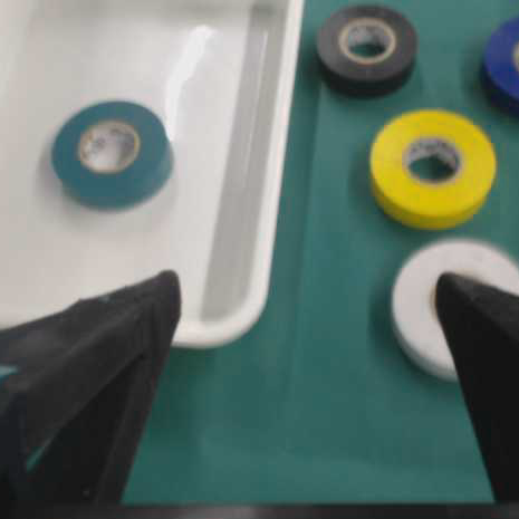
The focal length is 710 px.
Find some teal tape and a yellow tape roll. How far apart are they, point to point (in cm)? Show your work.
Teal tape: at (113, 161), depth ≈ 44.0 cm
Yellow tape roll: at (420, 203), depth ≈ 41.7 cm
Offset in the image plane ≈ 18.8 cm
Depth offset = 44.0 - 41.7 = 2.3 cm
Straight-line distance = sqrt(offset in the image plane^2 + depth offset^2) = sqrt(18.8^2 + 2.3^2) = 18.9 cm
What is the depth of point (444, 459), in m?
0.369
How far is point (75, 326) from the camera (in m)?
0.122
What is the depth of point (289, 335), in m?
0.402
